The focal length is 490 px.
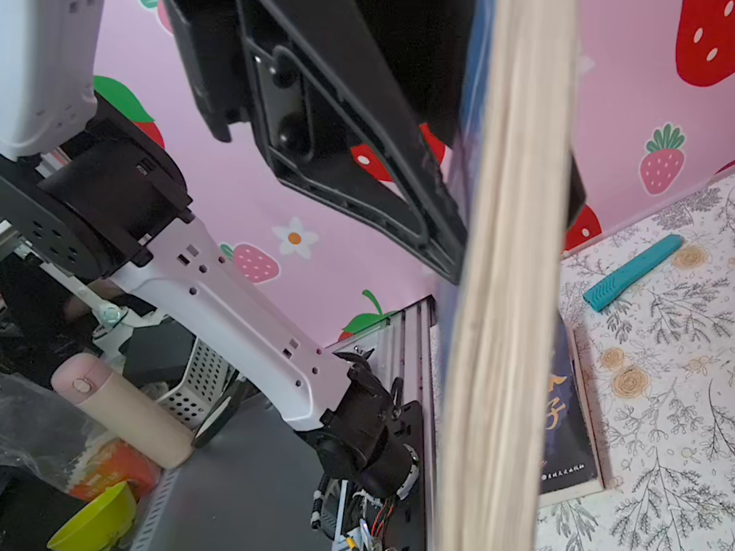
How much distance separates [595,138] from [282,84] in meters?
0.619

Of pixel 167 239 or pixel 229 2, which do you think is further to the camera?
pixel 167 239

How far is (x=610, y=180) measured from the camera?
0.668 m

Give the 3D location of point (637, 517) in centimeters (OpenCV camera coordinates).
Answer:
(22.4, 18.9, 35.6)

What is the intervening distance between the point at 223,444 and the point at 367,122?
815 millimetres

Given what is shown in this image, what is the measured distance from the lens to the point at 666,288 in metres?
0.509

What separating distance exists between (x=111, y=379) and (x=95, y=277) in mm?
468

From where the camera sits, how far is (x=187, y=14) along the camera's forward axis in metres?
0.143

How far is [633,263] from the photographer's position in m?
0.556

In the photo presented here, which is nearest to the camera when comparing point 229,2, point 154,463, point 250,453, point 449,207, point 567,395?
point 449,207

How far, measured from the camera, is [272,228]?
0.762 metres

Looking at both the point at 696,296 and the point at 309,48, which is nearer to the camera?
the point at 309,48

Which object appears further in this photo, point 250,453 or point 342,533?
point 250,453

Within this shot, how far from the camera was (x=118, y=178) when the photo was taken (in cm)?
41.1

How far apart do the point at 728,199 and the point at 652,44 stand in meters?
0.208

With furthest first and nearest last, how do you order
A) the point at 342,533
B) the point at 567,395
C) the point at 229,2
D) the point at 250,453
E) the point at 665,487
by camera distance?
the point at 250,453 > the point at 342,533 > the point at 567,395 > the point at 665,487 > the point at 229,2

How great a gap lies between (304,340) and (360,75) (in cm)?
37.5

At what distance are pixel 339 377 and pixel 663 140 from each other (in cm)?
53.7

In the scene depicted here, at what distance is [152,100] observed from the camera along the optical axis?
0.692 meters

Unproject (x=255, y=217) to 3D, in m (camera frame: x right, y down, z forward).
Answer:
(-0.147, -0.073, 0.759)

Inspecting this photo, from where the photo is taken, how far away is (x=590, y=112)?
62.7 cm

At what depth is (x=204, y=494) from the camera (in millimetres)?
772

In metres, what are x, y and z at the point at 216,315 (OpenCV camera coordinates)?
(-0.115, 0.032, 0.432)
